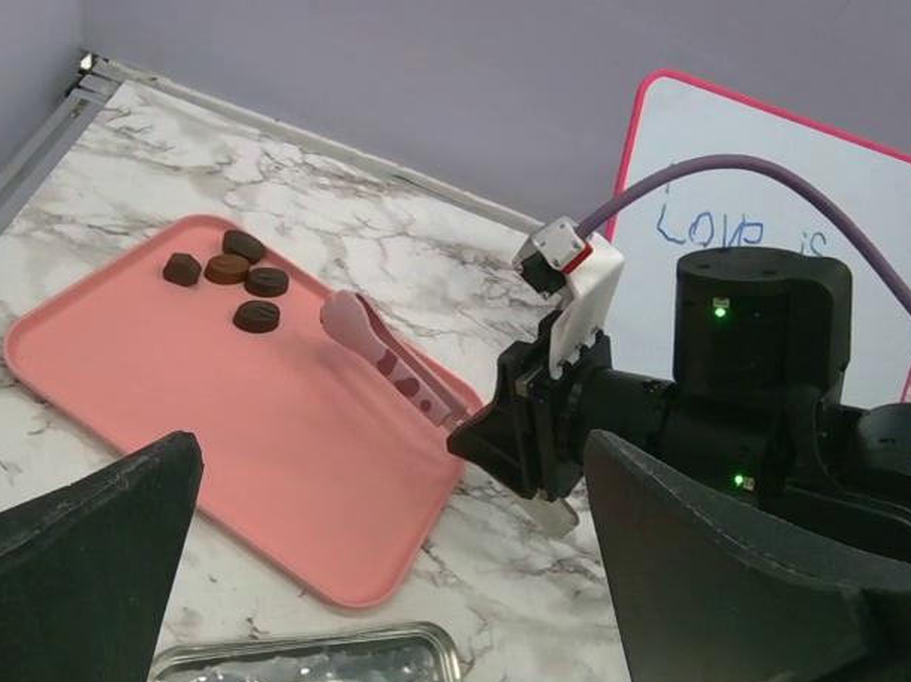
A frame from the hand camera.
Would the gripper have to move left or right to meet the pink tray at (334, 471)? left
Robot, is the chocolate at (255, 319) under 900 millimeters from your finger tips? yes
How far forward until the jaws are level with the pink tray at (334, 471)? about 15.8 centimeters
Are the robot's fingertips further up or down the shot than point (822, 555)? up
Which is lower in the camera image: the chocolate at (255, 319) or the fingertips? the fingertips
